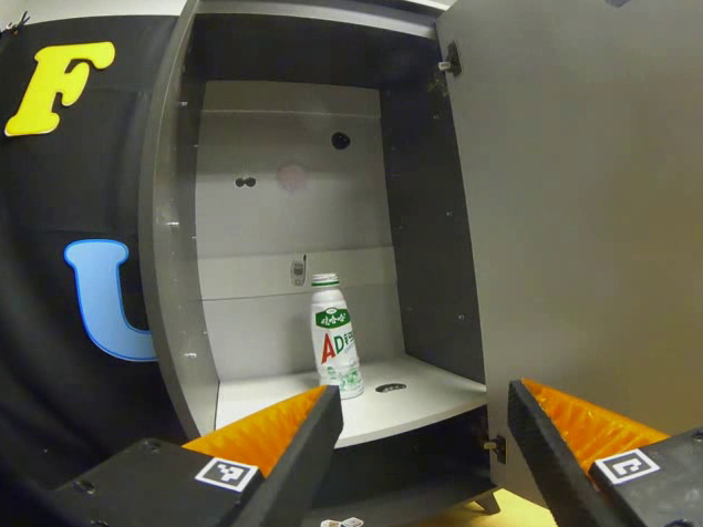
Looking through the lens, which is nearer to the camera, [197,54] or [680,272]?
[680,272]

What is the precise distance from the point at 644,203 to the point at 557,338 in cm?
16.9

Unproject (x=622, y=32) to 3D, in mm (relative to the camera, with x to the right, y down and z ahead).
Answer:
(205, -203, 157)

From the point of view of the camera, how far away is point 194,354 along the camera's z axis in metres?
0.406

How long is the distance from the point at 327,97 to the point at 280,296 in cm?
44.3

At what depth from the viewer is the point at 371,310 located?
668 mm

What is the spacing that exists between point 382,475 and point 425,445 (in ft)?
0.405

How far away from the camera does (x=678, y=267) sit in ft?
0.558

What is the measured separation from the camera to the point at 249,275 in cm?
60.7

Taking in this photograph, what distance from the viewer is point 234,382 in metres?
0.578

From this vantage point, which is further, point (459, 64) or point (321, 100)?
point (321, 100)

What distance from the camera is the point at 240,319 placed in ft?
1.978

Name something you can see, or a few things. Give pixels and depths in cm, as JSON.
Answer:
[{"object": "white bottle", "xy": [336, 338], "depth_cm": 47.2}, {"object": "tall grey cabinet", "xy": [169, 205], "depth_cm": 36.5}]

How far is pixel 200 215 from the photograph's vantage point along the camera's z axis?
1.922ft

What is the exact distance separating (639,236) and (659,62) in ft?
0.509

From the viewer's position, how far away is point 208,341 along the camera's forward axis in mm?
564

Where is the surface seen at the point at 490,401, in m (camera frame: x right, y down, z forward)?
(0.170, 0.210, 0.405)

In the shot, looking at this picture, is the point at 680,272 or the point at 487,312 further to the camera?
the point at 487,312
